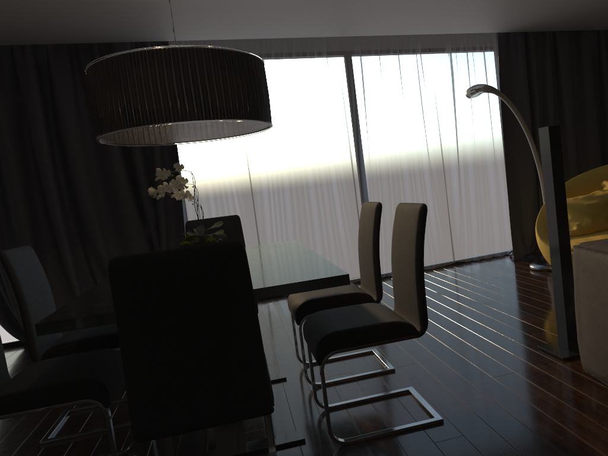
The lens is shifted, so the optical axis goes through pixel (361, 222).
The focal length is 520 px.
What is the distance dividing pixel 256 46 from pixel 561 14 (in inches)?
120

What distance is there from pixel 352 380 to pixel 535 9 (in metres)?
3.90

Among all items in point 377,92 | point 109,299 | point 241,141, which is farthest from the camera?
point 377,92

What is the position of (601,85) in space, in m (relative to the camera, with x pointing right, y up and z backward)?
(2.88, 1.65, -6.27)

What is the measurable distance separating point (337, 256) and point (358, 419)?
321 cm

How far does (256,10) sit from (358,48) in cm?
174

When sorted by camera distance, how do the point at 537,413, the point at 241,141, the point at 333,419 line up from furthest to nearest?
the point at 241,141 → the point at 333,419 → the point at 537,413

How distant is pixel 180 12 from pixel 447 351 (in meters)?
3.09

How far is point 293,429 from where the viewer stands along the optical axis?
7.87 feet

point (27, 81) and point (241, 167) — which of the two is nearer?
point (27, 81)

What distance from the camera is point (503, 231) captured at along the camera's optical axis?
6.31 meters

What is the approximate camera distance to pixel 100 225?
15.3 feet

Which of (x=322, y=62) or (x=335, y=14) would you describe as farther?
(x=322, y=62)

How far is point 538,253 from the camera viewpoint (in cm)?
619

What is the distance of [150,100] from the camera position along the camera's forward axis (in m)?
2.10

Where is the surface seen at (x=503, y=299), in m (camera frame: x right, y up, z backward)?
(1.16, -0.63, -4.28)

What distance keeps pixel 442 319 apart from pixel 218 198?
102 inches

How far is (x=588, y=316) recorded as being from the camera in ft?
7.94

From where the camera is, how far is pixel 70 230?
15.1 feet

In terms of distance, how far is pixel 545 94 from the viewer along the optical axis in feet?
19.7

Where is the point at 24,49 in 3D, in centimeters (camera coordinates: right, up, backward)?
(-282, 145, -437)

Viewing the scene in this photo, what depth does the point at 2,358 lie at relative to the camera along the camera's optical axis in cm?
218

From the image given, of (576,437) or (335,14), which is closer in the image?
(576,437)
